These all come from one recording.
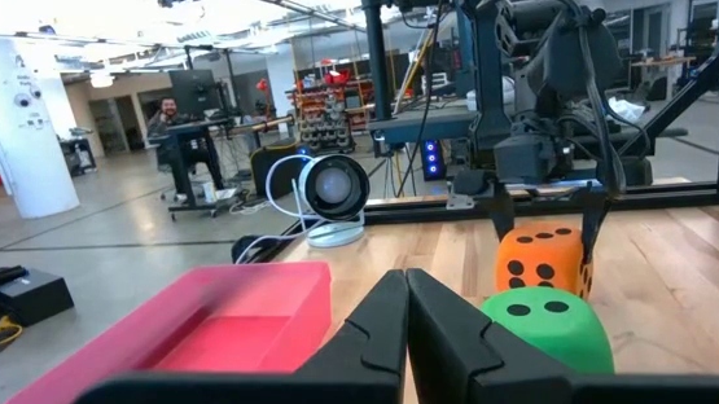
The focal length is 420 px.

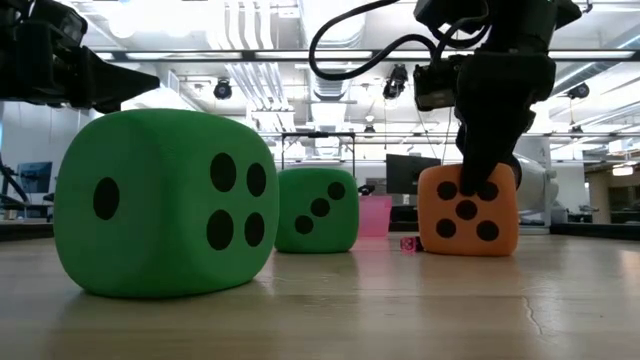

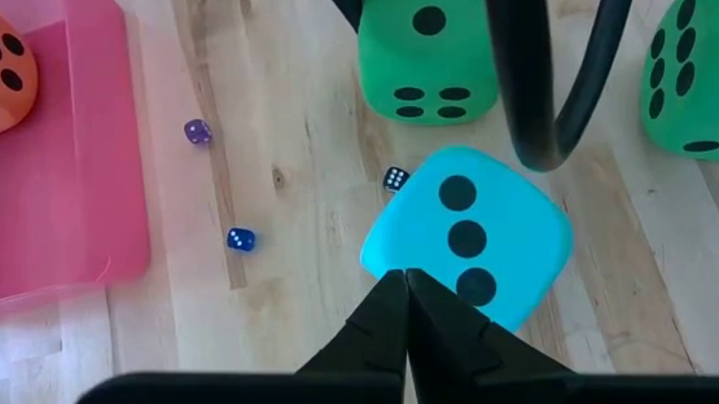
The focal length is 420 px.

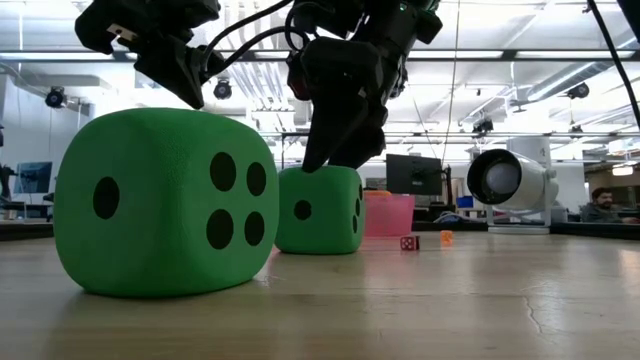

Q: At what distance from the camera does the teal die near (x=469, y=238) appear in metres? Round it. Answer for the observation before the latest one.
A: ~0.2 m
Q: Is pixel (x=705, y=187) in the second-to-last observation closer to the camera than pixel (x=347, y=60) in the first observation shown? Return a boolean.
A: true
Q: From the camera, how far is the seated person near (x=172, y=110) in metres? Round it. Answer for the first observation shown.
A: ~4.6 m
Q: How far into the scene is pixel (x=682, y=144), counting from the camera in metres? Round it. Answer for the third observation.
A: ~0.2 m
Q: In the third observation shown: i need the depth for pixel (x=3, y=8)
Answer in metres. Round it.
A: ~0.4 m
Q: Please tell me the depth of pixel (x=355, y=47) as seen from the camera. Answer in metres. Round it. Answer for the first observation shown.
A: ~5.2 m
